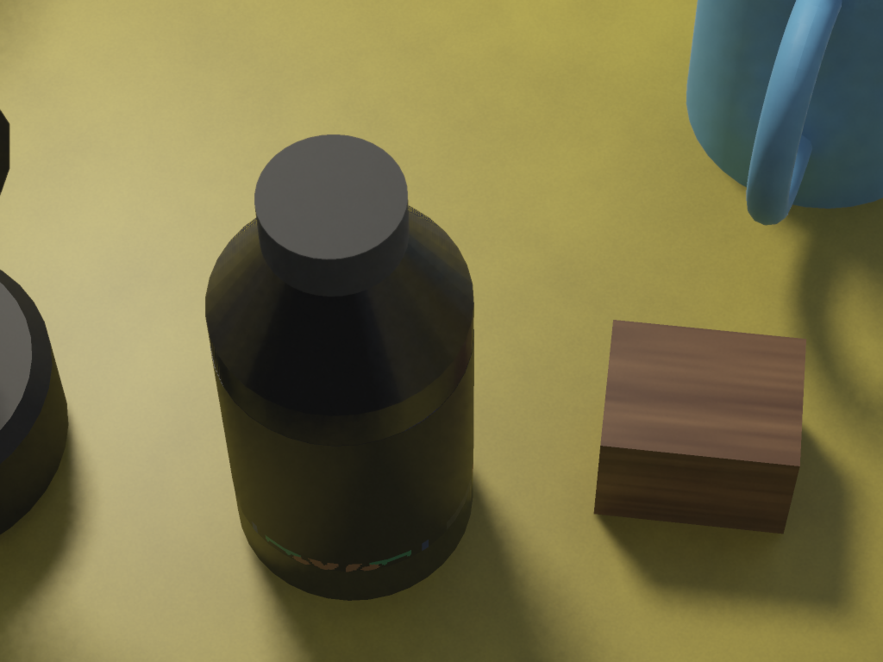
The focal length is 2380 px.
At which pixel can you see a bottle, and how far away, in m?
(345, 374), 0.477 m

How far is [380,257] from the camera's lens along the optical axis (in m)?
0.462

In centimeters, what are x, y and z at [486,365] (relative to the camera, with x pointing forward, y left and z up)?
(58.6, -1.1, -0.9)

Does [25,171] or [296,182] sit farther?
[25,171]

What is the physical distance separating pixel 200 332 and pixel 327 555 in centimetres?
8.4

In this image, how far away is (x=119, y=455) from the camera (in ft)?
1.879

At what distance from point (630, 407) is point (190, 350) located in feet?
0.381

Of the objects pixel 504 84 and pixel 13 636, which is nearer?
pixel 13 636

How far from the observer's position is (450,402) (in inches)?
19.66

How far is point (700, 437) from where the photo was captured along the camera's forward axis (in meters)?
0.537

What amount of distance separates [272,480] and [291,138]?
0.455 ft

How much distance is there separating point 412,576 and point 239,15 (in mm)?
179

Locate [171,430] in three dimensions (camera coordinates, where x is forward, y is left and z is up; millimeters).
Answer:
(576, 65, -24)

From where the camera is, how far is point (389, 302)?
0.473 metres

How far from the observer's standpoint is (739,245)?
23.80 inches

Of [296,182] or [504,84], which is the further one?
[504,84]

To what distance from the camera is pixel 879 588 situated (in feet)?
1.812

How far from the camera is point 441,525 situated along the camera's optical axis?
539 millimetres
